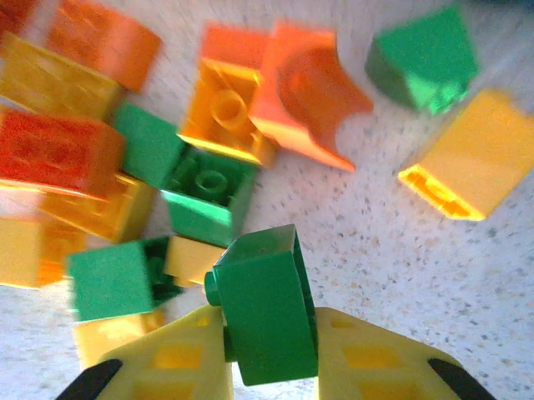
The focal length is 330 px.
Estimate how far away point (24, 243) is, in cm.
15.1
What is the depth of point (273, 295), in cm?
7.3
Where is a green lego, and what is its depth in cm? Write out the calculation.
Pixel: (421, 62)
Edges: (376, 86), (472, 49)
Size in pixels = √((472 − 376)² + (86 − 49)²) = 103 px
Actual size ≈ 4.0 cm
Distance from the camera = focal length × actual size / size in pixels = 330 × 4.0 / 103 = 12.8 cm
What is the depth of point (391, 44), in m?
0.124
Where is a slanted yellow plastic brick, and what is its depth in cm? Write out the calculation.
Pixel: (481, 157)
Edges: (446, 128), (510, 190)
Size in pixels = √((510 − 446)² + (190 − 128)²) = 89 px
Actual size ≈ 3.2 cm
Distance from the camera = focal length × actual size / size in pixels = 330 × 3.2 / 89 = 11.9 cm
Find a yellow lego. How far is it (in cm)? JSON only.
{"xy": [42, 81], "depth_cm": 16.3}
